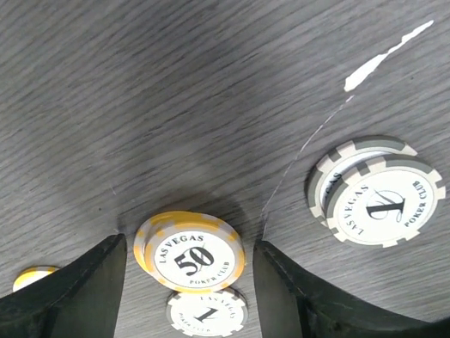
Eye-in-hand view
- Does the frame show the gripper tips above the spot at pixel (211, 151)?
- No.
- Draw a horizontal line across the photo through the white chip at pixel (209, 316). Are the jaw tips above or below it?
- The jaw tips appear above the white chip at pixel (209, 316) in the photo.
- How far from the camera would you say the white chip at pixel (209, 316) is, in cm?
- Relative to the camera, the white chip at pixel (209, 316) sits at a depth of 18.0 cm.
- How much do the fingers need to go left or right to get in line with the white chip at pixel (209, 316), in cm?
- Measured left/right from the fingertips, the white chip at pixel (209, 316) sits 1.0 cm to the right.
